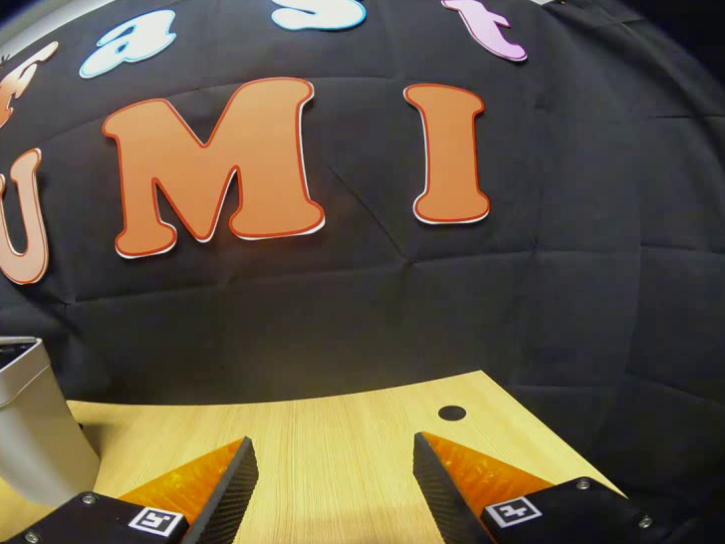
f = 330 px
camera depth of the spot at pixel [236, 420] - 24 inches
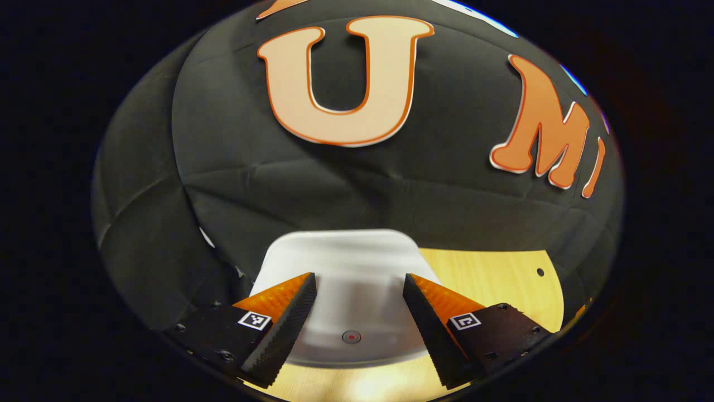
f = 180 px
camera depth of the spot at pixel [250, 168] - 15 inches
